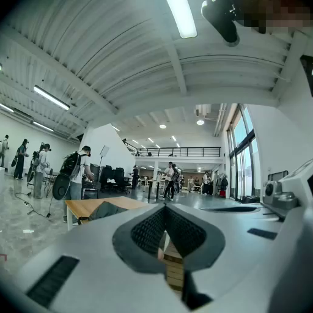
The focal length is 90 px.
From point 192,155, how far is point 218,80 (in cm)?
537.2

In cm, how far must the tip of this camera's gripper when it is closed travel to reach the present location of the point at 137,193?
486.5

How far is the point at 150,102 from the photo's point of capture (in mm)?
1965

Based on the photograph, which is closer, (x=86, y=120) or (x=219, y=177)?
(x=86, y=120)

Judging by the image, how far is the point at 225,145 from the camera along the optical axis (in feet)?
16.410

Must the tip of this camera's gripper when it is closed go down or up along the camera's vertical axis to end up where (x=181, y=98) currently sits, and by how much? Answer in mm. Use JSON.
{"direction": "up", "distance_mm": 1228}

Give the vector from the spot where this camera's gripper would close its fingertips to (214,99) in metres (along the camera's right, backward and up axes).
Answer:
(1.068, -1.269, 1.149)

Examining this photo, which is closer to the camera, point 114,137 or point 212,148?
point 114,137

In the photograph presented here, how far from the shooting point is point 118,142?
4.992m

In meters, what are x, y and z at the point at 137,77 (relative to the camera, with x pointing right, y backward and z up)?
(-0.409, -1.498, 1.562)

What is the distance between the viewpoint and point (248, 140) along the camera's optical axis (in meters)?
2.589

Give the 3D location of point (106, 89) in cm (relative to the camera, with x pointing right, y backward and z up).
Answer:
(-121.9, -176.6, 159.3)

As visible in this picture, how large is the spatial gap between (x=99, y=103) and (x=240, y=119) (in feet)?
18.705

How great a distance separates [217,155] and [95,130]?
727.1cm

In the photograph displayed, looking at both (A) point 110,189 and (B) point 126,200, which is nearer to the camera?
(B) point 126,200

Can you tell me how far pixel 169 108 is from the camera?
1.881 m

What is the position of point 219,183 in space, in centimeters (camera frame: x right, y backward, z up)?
(383.3, -473.8, -167.4)

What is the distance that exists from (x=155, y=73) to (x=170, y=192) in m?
3.991

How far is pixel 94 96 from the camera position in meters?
1.804

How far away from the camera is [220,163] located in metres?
5.392

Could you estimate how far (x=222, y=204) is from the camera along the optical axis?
9.422ft

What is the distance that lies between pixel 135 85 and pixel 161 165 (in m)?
5.251

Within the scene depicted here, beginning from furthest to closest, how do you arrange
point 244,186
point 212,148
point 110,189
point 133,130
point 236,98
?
1. point 133,130
2. point 212,148
3. point 110,189
4. point 244,186
5. point 236,98

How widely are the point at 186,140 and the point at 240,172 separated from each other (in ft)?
13.550

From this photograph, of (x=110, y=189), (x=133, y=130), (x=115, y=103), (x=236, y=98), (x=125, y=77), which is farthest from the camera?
(x=133, y=130)

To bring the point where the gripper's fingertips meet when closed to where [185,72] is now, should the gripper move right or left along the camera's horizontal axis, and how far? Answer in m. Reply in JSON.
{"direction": "right", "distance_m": 0.463}

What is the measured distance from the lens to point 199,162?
5860 millimetres
